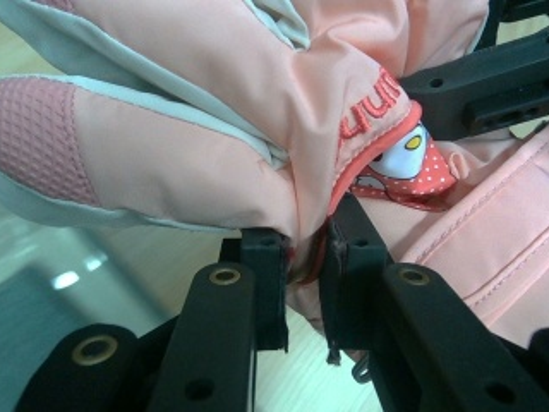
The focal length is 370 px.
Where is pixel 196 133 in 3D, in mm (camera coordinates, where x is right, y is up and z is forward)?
(-14, 13, 68)

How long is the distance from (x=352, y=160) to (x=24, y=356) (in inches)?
9.59

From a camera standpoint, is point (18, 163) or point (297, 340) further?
point (297, 340)

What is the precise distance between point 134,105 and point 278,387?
0.235 m

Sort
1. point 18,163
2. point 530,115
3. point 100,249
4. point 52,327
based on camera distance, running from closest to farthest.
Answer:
point 18,163 → point 530,115 → point 52,327 → point 100,249

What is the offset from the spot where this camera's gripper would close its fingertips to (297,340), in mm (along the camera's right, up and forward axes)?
(11, -89, 152)

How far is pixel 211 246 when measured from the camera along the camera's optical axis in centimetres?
27.6

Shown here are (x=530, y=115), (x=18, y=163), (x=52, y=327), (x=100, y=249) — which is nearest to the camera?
(x=18, y=163)

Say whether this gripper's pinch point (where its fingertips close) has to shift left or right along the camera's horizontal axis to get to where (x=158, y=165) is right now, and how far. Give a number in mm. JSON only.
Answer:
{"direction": "left", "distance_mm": 27}

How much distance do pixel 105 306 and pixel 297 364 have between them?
0.136m

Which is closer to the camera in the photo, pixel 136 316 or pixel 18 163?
pixel 18 163

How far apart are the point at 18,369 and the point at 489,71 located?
0.276 metres

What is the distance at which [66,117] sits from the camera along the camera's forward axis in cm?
6.3

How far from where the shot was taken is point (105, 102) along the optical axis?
0.065 metres

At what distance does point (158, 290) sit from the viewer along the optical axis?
258 mm

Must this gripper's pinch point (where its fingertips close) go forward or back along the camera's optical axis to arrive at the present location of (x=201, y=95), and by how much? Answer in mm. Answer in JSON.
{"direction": "back", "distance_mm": 42}

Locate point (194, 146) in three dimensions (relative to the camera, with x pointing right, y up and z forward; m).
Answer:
(-0.015, 0.011, 0.068)

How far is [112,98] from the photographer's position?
6.5 cm

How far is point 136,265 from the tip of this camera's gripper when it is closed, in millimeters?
183

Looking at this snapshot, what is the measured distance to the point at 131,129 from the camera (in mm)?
65

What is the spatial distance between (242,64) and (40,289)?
0.238 metres

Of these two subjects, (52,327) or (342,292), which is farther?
(52,327)

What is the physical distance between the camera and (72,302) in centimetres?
23.8

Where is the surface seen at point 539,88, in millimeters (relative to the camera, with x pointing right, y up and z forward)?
(63, 28, 89)

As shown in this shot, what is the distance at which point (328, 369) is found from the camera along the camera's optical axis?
0.262 meters

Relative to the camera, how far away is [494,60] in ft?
0.284
